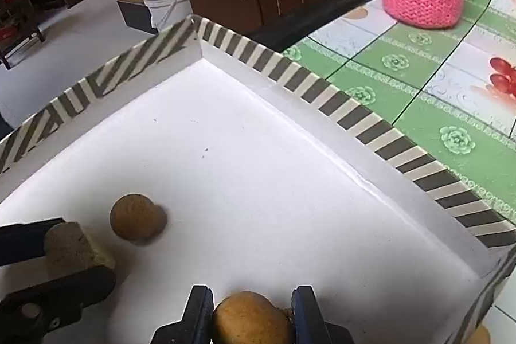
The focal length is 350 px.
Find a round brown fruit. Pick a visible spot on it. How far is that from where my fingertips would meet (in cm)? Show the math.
Where the fingertips would meet: pixel (252, 302), depth: about 12.9 cm
Round brown fruit: pixel (136, 218), depth: about 15.6 cm
Ahead = object depth - fingertip depth = 15.6 - 12.9 = 2.7 cm
Right of the fingertips: about -5.3 cm
Down from the fingertips: about -3.1 cm
Total distance = sqrt(ahead^2 + right^2 + down^2) = sqrt(2.7^2 + (-5.3)^2 + (-3.1)^2) = 6.7 cm
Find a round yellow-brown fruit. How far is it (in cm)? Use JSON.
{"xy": [254, 337], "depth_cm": 10.2}
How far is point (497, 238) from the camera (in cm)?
11.4
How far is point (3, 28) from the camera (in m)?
2.207
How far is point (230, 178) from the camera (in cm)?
17.8
